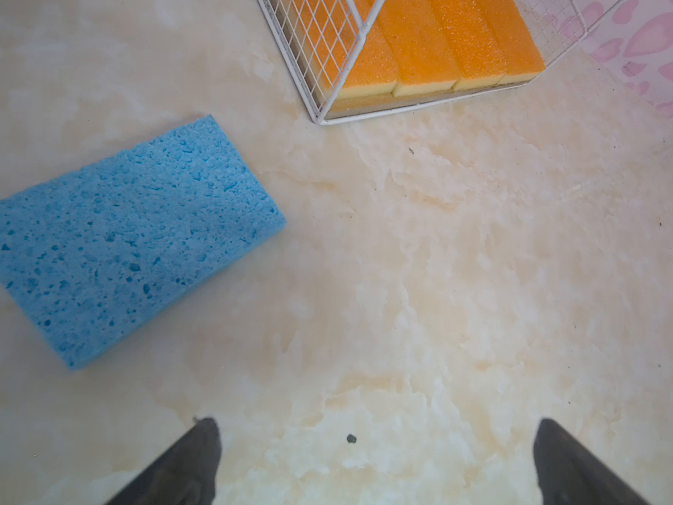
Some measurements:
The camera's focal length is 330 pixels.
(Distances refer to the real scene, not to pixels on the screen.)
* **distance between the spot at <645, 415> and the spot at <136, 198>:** 49 centimeters
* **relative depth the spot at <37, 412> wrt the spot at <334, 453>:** -4 centimeters
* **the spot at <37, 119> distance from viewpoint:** 19 centimeters
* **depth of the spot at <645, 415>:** 32 centimeters
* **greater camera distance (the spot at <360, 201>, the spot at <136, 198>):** the spot at <360, 201>
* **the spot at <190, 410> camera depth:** 18 centimeters
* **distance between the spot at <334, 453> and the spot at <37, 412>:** 14 centimeters
